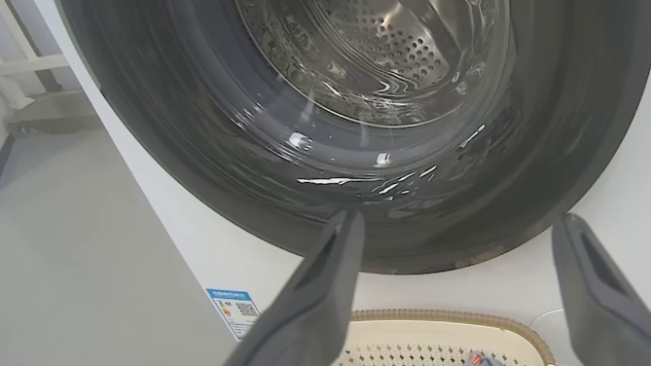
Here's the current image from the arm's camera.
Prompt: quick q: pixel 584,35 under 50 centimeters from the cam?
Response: Yep.

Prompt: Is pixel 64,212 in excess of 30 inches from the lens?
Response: Yep.

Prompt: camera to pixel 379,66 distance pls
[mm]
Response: 456

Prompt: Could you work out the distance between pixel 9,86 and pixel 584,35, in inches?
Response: 88.8

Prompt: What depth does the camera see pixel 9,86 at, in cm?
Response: 208.4

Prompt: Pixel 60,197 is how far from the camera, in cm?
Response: 149.5

